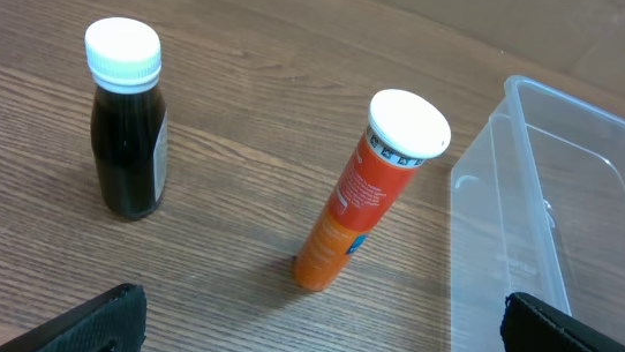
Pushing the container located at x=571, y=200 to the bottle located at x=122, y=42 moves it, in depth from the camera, closer
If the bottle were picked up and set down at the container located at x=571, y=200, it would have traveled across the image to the right.
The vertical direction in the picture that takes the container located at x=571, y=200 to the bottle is up.
